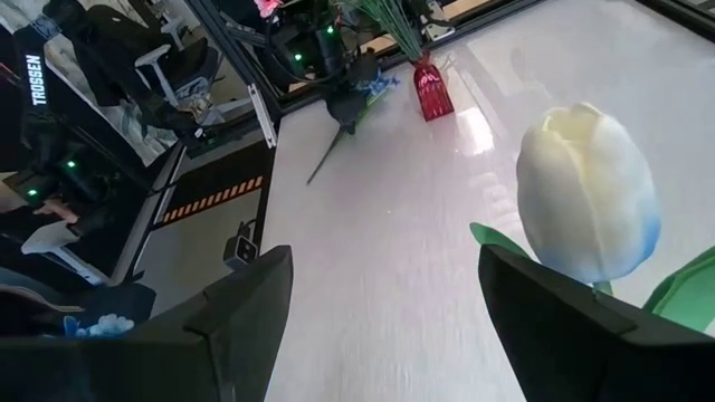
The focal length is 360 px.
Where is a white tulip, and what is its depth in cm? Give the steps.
Position in the image: (589, 212)
Edges: (568, 108), (603, 281)
Size in pixels = √((603 - 568)² + (281 - 108)²) = 177 px
Physical size ≈ 4.5 cm
Depth = focal length × physical size / size in pixels = 360 × 4.5 / 177 = 9.2 cm
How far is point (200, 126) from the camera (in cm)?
95.2
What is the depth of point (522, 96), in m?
0.580
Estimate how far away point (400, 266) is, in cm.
47.8
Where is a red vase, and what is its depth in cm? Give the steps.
Position in the image: (436, 102)
Edges: (416, 90), (442, 80)
Size in pixels = √((442 - 416)² + (90 - 80)²) = 28 px
Physical size ≈ 4.5 cm
Depth = focal length × physical size / size in pixels = 360 × 4.5 / 28 = 57.9 cm
